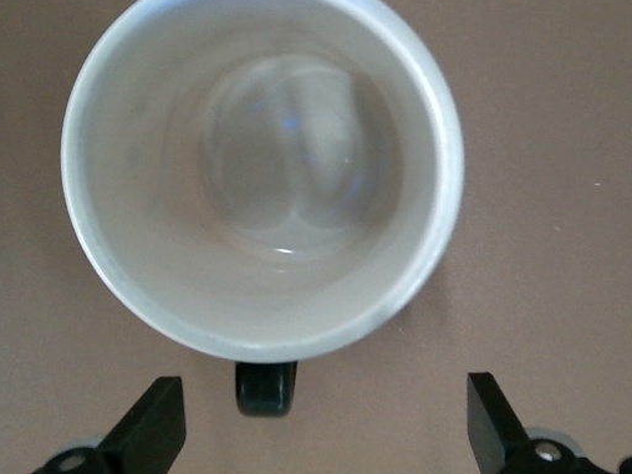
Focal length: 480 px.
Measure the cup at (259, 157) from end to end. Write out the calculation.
Actual size ≈ 9.6 cm
Edge pixels: (119, 17), (405, 303)
Size in the image = sqrt((405 - 119)^2 + (303 - 17)^2) = 404 px
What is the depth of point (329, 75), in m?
0.192
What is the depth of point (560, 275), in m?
0.210
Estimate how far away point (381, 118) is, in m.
0.198
